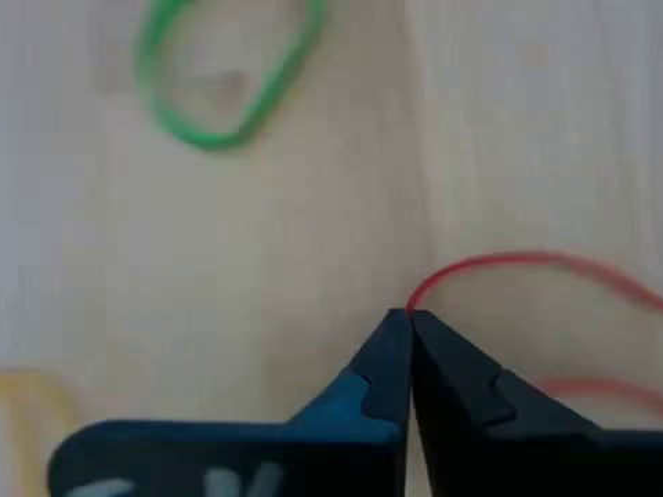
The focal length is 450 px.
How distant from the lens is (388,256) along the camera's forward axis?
0.12 metres

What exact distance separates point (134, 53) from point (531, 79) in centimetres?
11.9

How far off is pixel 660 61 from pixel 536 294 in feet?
0.22

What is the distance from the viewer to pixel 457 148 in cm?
11.6

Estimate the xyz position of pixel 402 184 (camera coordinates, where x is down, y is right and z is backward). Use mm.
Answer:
(-17, 19, -119)

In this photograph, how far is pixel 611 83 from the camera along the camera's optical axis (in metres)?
0.11

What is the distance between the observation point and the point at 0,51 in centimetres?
15.6

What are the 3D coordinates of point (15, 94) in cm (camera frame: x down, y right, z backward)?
(-5.1, -10.4, -15.2)

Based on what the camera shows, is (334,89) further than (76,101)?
No

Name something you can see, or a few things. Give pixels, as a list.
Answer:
- red rubber band (557, 269)

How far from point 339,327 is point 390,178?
4.2cm

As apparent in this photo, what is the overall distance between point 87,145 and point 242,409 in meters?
0.10

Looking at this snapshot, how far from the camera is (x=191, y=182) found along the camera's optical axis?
133 millimetres

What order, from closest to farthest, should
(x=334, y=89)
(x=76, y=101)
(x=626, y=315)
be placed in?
(x=626, y=315), (x=334, y=89), (x=76, y=101)

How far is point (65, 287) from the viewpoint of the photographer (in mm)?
140

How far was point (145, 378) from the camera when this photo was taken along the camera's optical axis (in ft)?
0.43

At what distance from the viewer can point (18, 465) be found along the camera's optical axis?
13.7 centimetres
